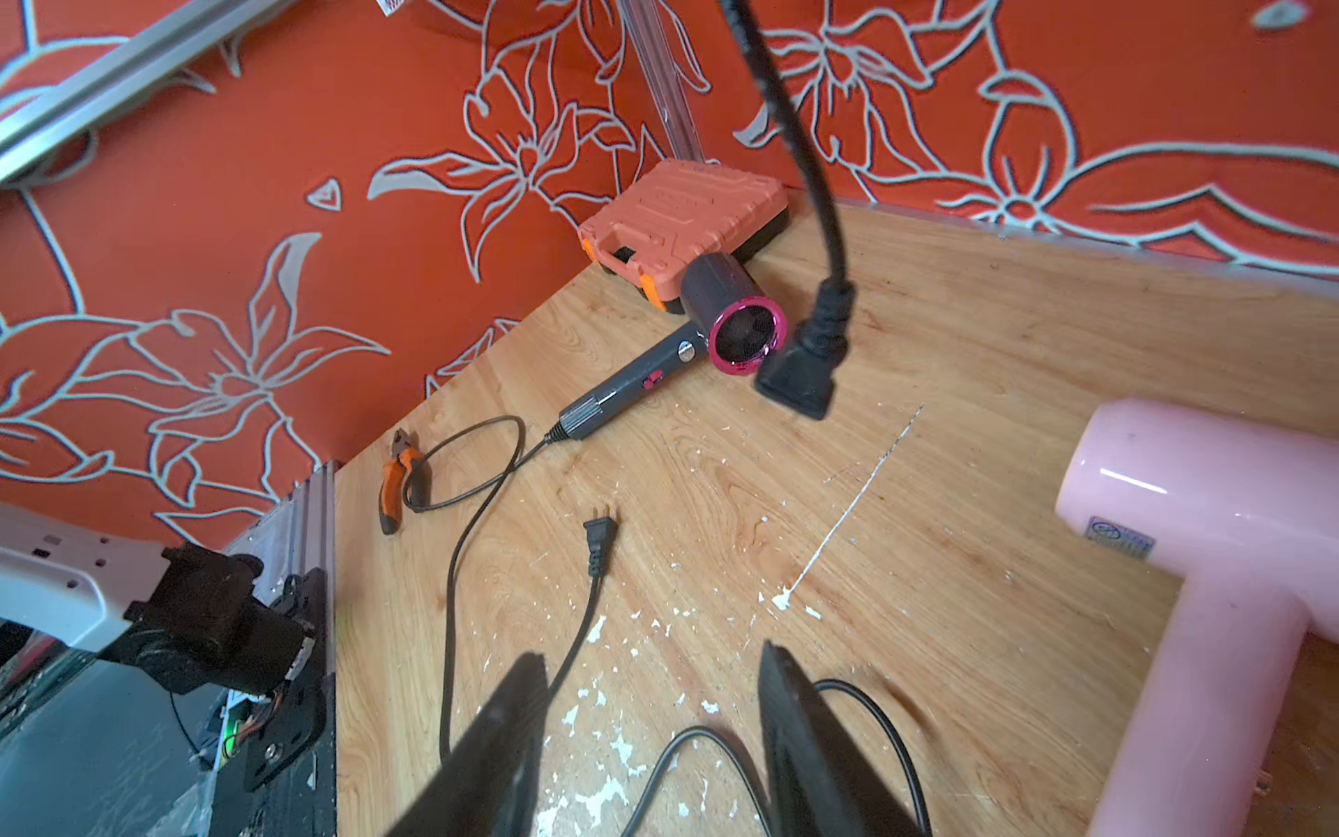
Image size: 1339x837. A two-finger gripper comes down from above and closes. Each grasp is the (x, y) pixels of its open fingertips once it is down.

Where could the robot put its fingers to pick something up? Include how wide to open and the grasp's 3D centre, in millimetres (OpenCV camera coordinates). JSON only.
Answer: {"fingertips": [[583, 564], [623, 550]], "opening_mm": 37, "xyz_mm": [-44, 116, 388]}

